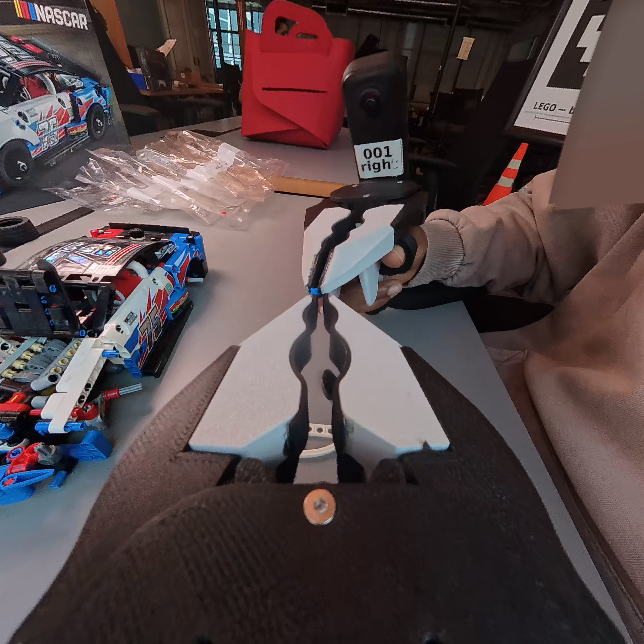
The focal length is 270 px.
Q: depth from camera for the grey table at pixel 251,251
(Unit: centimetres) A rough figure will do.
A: 40
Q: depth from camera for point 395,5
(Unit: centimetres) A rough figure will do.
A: 452
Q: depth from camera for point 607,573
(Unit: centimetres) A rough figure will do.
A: 16
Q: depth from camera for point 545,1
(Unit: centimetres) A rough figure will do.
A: 404
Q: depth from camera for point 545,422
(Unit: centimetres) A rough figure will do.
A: 21
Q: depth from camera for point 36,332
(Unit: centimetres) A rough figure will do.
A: 18
